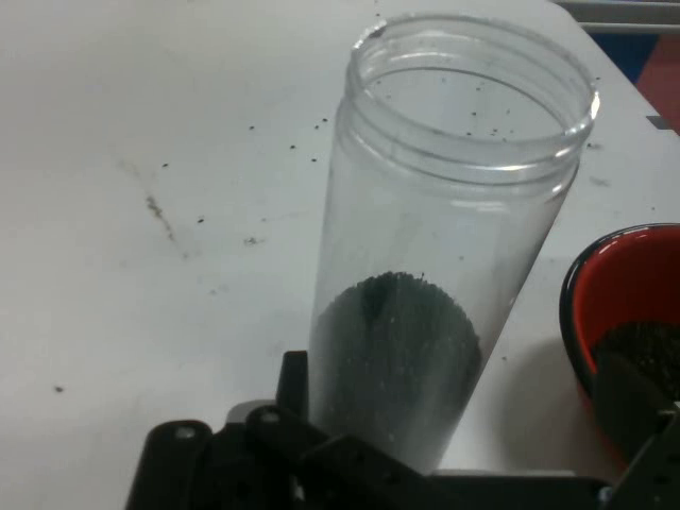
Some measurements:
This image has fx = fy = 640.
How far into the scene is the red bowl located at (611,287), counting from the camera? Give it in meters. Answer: 0.304 meters
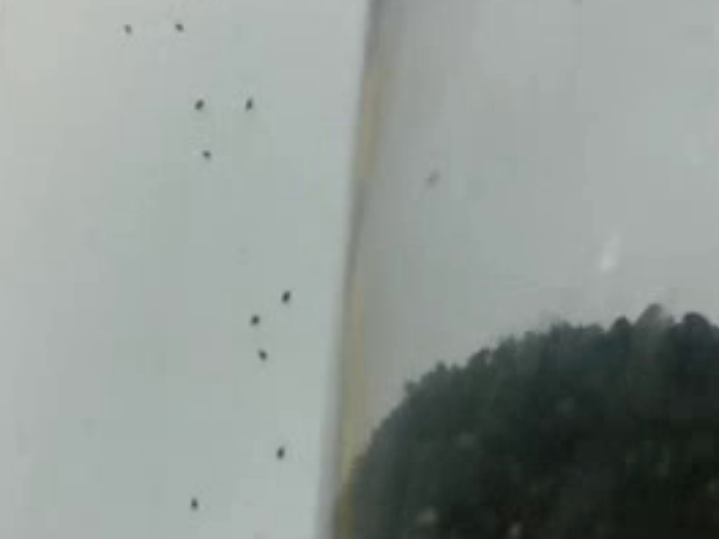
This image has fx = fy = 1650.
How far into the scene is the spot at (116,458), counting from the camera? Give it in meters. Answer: 0.470 meters
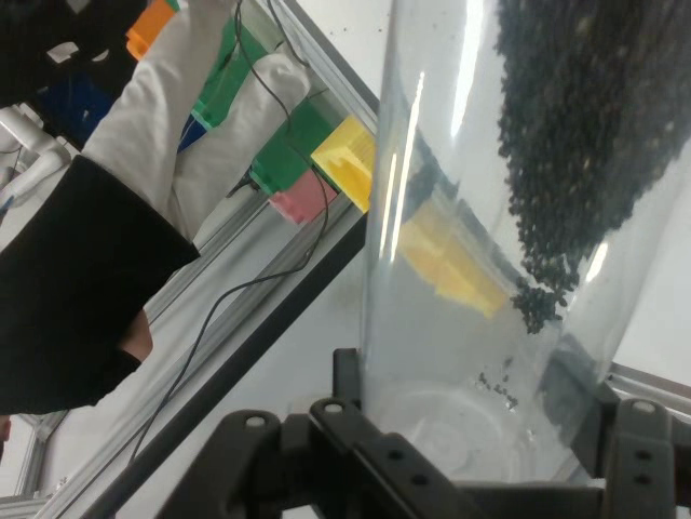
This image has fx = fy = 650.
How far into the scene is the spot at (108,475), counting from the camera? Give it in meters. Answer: 2.059 meters
